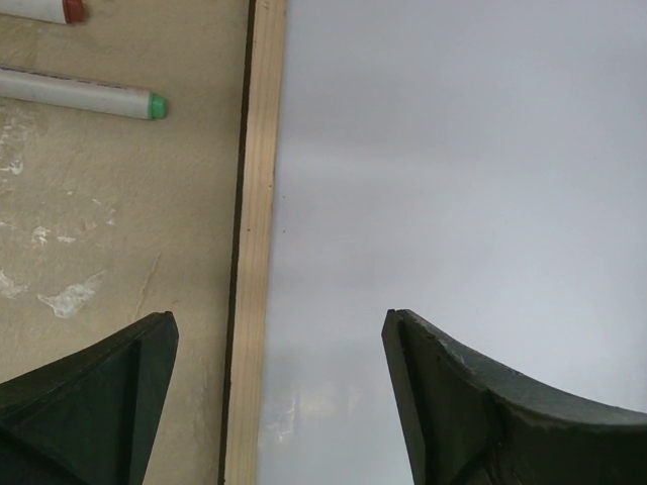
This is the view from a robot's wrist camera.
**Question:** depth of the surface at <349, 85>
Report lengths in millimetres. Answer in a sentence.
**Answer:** From where the picture was taken, the surface at <349, 85> is about 241 mm away.

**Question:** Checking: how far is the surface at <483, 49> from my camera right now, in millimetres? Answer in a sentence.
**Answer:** The camera sees the surface at <483, 49> at a depth of 271 mm.

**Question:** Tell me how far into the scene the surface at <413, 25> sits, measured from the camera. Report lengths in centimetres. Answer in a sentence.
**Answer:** From the viewpoint of this photo, the surface at <413, 25> is 25 cm away.

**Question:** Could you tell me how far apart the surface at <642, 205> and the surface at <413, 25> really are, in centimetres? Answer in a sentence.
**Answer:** Taking depth into account, the surface at <642, 205> and the surface at <413, 25> are 22 cm apart.

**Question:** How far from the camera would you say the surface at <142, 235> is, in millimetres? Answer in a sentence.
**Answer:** From where the picture was taken, the surface at <142, 235> is about 206 mm away.

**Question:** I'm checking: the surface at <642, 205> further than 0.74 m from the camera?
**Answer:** no

